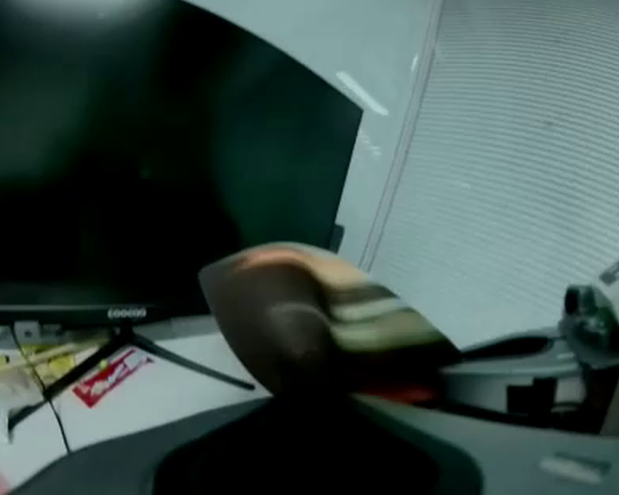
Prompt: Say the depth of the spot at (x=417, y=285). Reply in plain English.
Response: Estimated at 74.2 centimetres.

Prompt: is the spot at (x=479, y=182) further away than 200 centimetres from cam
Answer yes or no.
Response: no

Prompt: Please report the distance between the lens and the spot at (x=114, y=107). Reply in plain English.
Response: The depth is 17.4 centimetres.

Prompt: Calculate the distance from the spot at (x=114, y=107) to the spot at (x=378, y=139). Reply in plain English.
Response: Roughly 70.1 centimetres in a straight line.

